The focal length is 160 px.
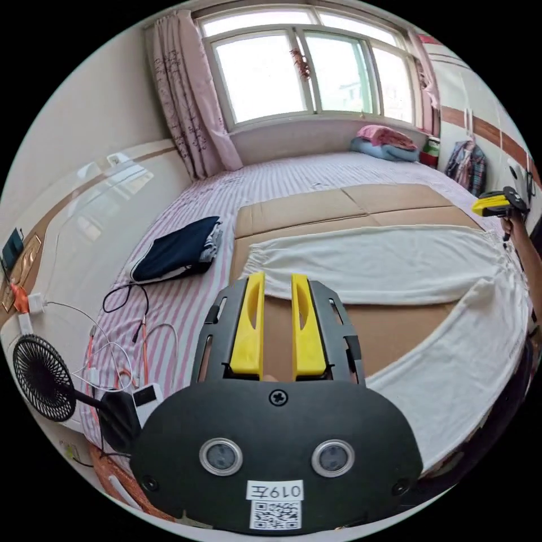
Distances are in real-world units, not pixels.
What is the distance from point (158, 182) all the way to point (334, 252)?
140.9cm

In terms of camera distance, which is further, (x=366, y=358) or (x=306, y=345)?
(x=366, y=358)

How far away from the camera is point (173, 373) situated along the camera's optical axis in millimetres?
292

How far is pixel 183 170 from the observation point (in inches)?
51.20

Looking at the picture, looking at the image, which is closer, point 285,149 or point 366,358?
point 366,358

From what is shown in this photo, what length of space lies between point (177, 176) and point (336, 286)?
1681mm

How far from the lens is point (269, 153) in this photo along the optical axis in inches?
59.64

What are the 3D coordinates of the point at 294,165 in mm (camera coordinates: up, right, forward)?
(989, 199, 1228)

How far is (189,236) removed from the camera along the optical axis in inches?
21.04

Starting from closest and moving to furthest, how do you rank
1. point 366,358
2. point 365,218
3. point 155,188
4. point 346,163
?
point 366,358
point 365,218
point 155,188
point 346,163

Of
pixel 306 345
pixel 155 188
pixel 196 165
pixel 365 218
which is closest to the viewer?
pixel 306 345

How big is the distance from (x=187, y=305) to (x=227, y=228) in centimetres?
38.2

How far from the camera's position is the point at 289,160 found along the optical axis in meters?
1.41

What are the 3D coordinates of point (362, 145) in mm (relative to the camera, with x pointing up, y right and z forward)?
(1474, 1023, 1272)

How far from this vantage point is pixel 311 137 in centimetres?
142.7

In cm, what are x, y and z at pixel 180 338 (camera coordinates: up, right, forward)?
(-16.3, -23.8, 35.1)

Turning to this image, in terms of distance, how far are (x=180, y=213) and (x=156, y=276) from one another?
644 millimetres

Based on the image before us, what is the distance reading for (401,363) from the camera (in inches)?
8.00

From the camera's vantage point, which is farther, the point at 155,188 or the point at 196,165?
the point at 196,165

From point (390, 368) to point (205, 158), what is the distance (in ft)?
6.74

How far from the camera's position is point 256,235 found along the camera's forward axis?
56.0cm

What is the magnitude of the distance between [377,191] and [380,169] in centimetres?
59.7

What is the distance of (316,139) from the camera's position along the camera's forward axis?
144.7 cm
